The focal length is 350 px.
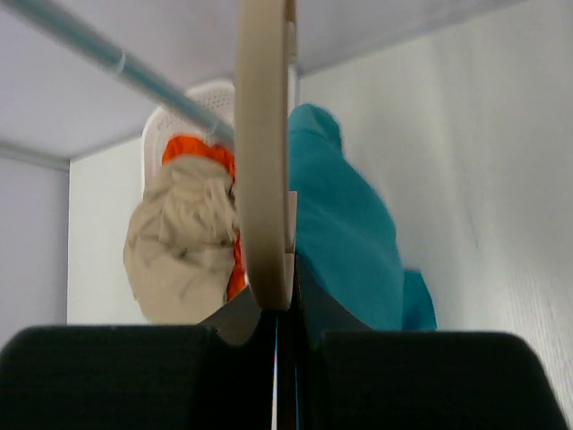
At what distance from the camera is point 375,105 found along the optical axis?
1.835 ft

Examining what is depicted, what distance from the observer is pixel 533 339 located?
43.5cm

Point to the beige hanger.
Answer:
(264, 179)

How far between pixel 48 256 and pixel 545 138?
101.2 centimetres

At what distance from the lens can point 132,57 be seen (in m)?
0.261

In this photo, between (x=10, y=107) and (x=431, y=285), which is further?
(x=10, y=107)

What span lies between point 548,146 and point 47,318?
3.354 ft

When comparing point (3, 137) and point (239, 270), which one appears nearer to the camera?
point (239, 270)

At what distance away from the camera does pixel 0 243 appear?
0.748m

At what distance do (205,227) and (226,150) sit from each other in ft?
0.472

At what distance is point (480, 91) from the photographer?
49.5 centimetres

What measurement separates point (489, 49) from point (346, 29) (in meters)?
0.209

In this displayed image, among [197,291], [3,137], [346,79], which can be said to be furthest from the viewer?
[3,137]

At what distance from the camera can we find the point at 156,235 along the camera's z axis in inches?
21.17

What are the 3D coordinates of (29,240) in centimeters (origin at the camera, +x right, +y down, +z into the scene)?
(-60.4, 5.4, 80.2)

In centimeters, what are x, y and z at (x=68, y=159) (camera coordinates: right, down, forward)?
(-56.4, -14.6, 88.1)

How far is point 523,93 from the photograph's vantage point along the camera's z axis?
472 mm

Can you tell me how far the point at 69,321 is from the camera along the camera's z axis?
819mm
